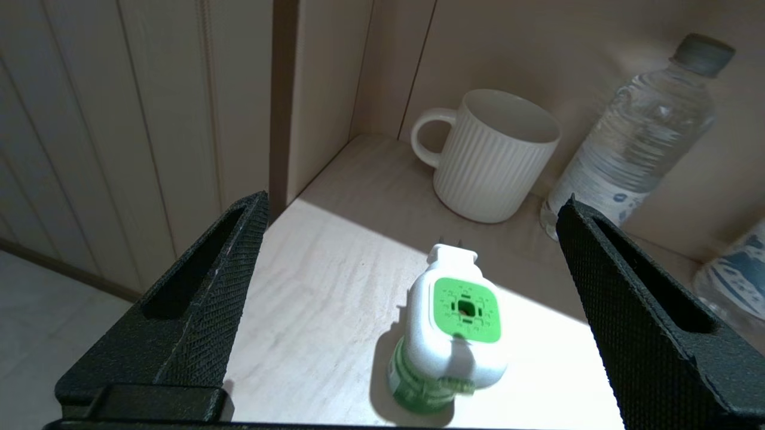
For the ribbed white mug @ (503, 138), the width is 11.4 cm.
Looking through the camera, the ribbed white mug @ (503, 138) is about 30.2 cm away.
